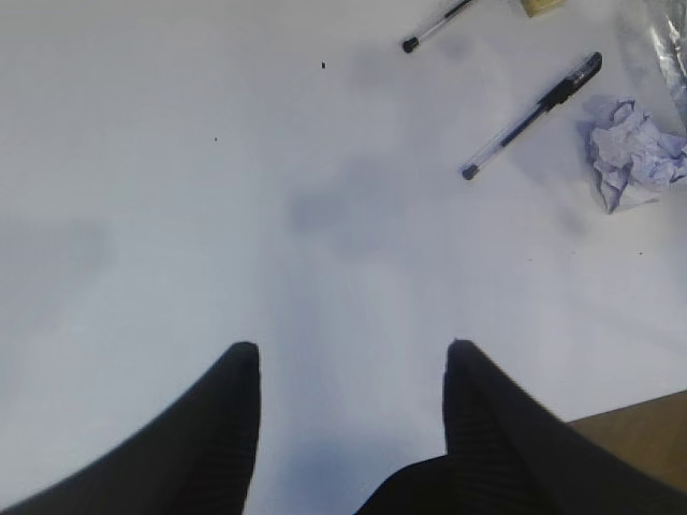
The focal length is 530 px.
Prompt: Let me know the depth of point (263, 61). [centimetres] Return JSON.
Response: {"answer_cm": 34.7}

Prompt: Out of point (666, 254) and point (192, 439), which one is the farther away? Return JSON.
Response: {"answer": "point (666, 254)"}

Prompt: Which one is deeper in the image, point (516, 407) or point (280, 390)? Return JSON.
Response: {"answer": "point (280, 390)"}

